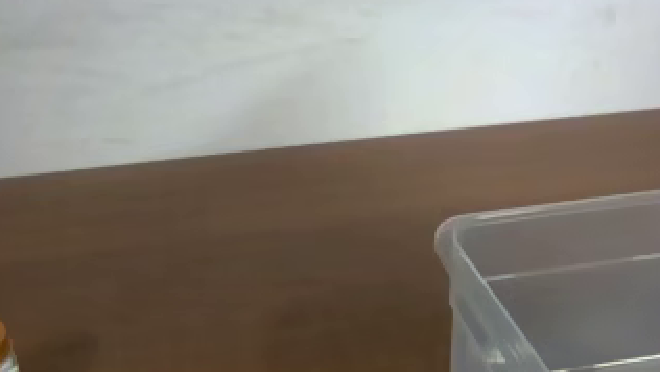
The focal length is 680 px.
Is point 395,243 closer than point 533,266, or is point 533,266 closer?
point 533,266

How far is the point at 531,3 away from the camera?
62.4 cm

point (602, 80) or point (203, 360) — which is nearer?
point (203, 360)

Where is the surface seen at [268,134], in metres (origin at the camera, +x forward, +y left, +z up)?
(0.621, 0.057, 0.045)

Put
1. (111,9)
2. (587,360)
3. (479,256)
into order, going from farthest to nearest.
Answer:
(111,9)
(587,360)
(479,256)

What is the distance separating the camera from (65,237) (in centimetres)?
48.8

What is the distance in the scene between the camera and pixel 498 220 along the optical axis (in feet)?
0.99

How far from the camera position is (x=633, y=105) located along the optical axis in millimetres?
694

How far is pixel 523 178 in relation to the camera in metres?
0.56

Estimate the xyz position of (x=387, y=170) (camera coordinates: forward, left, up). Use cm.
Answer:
(58.5, -4.8, 1.2)

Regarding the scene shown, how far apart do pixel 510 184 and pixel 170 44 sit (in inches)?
11.82

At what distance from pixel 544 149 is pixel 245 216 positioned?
0.920 feet

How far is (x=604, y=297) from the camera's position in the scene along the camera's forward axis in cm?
33.7

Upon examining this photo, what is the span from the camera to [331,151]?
61.9 centimetres

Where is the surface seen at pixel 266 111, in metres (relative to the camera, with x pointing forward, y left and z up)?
(0.610, 0.058, 0.065)

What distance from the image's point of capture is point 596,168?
1.914ft

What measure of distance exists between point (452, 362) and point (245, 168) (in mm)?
324

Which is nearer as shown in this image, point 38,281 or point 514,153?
point 38,281

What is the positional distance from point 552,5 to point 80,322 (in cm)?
48.3

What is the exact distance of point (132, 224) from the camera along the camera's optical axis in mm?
503

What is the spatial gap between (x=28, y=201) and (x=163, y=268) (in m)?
0.17

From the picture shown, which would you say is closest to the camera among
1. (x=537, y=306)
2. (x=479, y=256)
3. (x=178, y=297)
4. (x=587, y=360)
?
(x=479, y=256)

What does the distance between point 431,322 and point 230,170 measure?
0.26 metres
